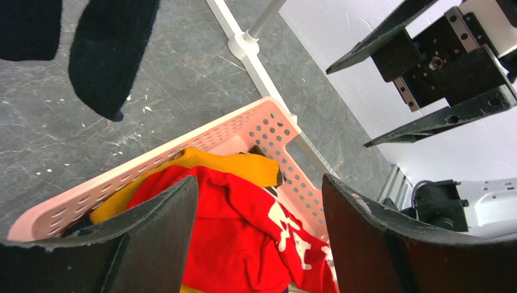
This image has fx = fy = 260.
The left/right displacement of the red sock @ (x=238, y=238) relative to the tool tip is two centimetres to the left.
